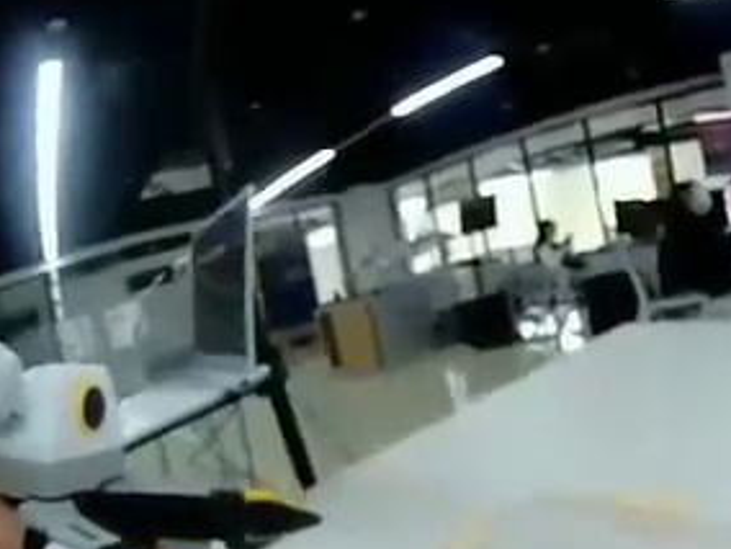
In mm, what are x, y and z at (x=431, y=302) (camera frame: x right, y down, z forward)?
(641, 278, 5316)

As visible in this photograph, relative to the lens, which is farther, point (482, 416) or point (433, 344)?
point (433, 344)

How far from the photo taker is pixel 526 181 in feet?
18.155

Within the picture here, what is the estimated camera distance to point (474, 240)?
17.919ft

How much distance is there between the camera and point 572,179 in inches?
210.01

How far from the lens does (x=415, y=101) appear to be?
5017 mm

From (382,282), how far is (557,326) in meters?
1.798

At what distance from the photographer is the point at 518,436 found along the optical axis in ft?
2.103

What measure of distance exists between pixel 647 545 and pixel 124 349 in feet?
18.287

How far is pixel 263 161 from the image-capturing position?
5.651 meters

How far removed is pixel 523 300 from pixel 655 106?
8.058 feet

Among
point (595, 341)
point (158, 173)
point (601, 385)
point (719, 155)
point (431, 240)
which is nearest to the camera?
point (601, 385)

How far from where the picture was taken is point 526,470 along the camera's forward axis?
1.771 ft

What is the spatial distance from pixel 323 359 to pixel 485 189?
2.469 meters

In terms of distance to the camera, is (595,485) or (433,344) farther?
(433,344)

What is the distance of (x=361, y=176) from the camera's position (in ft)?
19.869

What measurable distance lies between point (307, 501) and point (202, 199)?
217.02 inches

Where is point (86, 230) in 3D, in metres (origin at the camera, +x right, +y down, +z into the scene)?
(-3.012, -0.575, 5.276)

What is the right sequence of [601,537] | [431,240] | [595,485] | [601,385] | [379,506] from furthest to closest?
[431,240] → [601,385] → [379,506] → [595,485] → [601,537]

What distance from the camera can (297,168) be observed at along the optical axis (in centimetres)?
578.0

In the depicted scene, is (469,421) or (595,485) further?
(469,421)

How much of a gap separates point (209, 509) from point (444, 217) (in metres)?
5.563

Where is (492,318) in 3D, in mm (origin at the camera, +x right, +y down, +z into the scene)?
(1197, 411, 5035)
